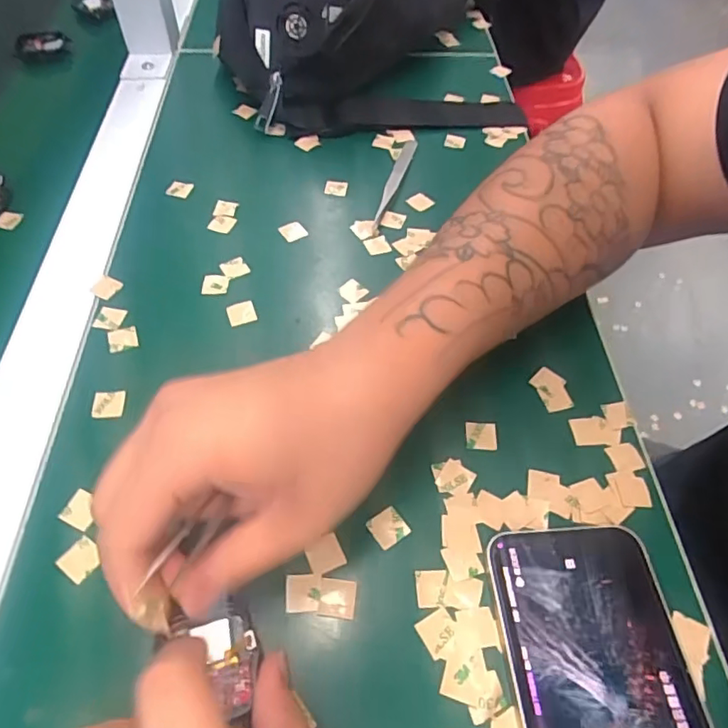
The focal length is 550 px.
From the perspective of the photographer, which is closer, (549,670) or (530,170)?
(549,670)

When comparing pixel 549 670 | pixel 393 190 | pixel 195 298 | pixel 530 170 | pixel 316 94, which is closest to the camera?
pixel 549 670

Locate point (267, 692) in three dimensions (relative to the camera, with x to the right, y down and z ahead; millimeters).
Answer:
(-35, 118, 196)

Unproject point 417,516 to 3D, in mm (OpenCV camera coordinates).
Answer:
(25, 71, 256)

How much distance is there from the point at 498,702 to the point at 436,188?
0.320m

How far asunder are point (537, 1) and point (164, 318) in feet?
3.195

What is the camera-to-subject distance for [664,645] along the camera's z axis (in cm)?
21.9

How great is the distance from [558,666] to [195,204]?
1.130 feet

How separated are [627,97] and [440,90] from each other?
209 mm

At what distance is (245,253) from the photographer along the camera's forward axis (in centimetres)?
35.1

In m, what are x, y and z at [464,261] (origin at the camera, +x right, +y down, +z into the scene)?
(0.046, -0.047, 0.249)

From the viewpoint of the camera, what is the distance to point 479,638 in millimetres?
224

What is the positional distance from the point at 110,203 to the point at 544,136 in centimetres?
40.9

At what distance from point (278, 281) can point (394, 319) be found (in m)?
0.133

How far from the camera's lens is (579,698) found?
207 millimetres

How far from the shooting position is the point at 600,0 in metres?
1.022

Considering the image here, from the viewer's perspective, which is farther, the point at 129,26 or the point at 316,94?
the point at 129,26

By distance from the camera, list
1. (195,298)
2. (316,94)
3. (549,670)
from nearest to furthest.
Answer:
(549,670) < (195,298) < (316,94)

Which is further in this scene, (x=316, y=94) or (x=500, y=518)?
(x=316, y=94)

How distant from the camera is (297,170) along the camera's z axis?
408mm

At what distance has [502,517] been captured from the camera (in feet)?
0.836

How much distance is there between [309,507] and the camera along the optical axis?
19.8 centimetres

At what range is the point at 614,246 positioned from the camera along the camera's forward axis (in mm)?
287
